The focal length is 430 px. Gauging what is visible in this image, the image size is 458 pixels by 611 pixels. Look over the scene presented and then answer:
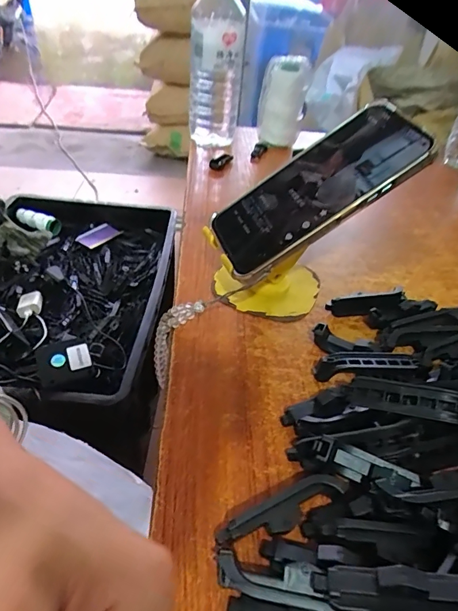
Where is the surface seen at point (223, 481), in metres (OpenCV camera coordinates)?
(-0.003, 0.100, 0.242)

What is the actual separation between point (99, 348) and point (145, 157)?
1.519 meters

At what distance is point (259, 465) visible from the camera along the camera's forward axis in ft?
0.828

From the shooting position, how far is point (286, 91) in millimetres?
582

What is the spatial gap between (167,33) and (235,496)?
198.3 cm

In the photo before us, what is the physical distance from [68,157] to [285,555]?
6.795 ft

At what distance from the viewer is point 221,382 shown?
0.297m

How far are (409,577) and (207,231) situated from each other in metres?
0.262

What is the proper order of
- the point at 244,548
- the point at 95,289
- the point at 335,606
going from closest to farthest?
the point at 335,606 → the point at 244,548 → the point at 95,289

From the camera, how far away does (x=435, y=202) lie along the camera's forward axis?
1.846 feet

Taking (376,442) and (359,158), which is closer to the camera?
(376,442)

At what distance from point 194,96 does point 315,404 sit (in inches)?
19.01

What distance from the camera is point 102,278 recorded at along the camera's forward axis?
36.06 inches

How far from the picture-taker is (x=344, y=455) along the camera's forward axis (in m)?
0.237

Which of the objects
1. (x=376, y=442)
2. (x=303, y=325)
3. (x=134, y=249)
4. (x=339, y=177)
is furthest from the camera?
(x=134, y=249)

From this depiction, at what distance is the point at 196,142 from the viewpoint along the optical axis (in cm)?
63.3

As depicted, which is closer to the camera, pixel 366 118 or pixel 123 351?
pixel 366 118

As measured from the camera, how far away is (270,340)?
1.085 feet

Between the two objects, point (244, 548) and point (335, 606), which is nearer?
point (335, 606)

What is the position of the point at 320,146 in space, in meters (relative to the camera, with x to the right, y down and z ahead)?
(0.073, -0.126, 0.337)

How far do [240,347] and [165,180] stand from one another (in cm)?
145.7

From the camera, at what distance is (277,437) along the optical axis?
10.55 inches

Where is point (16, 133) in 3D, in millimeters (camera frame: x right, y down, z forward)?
(-1054, -852, 2108)
